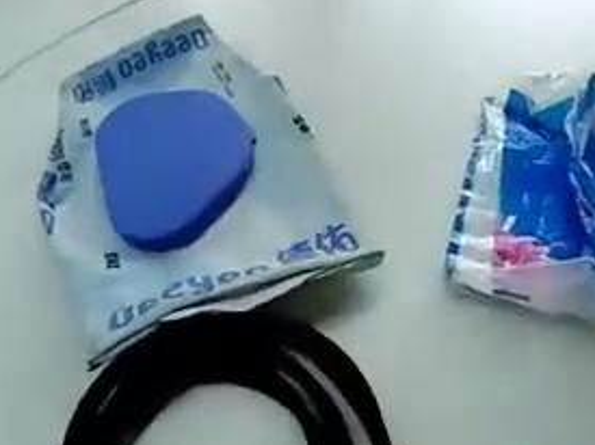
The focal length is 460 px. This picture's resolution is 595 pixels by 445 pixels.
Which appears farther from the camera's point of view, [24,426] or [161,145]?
[161,145]

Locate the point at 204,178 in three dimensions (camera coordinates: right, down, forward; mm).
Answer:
(-39, -19, 189)

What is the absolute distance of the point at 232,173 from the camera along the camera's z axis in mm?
189

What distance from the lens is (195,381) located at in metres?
0.141

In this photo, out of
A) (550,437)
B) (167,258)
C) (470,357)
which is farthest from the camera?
(167,258)

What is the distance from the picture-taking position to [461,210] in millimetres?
177

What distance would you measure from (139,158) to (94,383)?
0.349 feet

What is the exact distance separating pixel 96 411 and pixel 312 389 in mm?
71

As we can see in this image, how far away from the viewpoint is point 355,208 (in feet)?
0.605

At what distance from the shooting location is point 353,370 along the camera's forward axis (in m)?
0.132

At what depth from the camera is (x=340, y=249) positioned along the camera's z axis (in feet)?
0.513

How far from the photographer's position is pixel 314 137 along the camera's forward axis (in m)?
0.217

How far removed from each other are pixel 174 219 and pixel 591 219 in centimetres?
15.6

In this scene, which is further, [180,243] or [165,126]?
[165,126]

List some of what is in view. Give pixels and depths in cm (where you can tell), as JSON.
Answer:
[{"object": "wipes pack", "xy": [567, 206]}, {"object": "counter", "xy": [498, 24], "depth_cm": 30.5}, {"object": "flat packet", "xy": [200, 184], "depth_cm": 18.7}]

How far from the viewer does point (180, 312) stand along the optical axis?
133mm

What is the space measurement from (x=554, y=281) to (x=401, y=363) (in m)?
0.059

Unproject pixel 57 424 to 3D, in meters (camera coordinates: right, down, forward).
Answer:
(-0.087, 0.067, 0.134)
